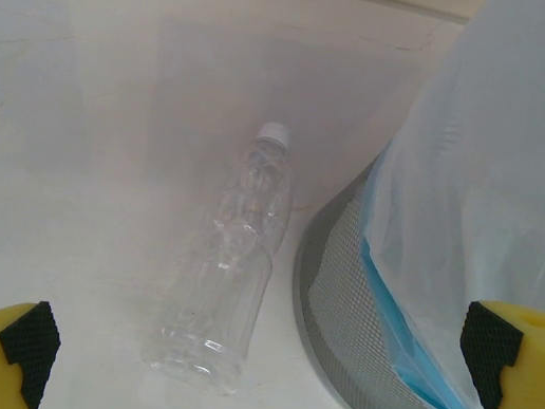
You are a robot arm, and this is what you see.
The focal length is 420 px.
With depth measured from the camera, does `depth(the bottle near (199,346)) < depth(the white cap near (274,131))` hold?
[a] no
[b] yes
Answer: b
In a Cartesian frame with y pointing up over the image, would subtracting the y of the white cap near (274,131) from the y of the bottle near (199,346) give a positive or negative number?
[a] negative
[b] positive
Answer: a
